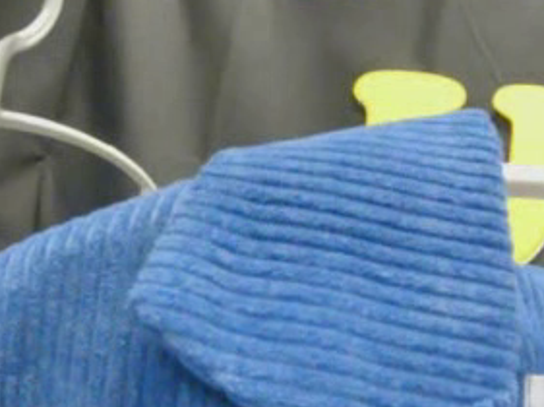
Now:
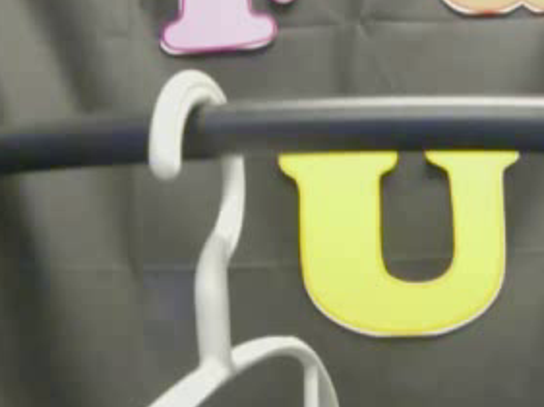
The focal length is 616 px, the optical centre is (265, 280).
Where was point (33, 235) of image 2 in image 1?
[124, 126]
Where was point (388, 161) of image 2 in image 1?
[450, 102]
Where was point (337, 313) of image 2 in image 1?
hidden
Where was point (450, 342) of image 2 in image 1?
hidden
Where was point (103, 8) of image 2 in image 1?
out of view
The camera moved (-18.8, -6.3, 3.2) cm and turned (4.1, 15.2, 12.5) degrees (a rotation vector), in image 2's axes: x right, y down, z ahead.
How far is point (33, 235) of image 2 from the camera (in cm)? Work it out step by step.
In image 1: (124, 126)
Lens distortion: too large to triangulate
Estimated depth ≈ 84.5 cm
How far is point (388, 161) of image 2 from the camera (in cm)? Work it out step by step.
In image 1: (450, 102)
Lens distortion: too large to triangulate
Estimated depth ≈ 81.1 cm
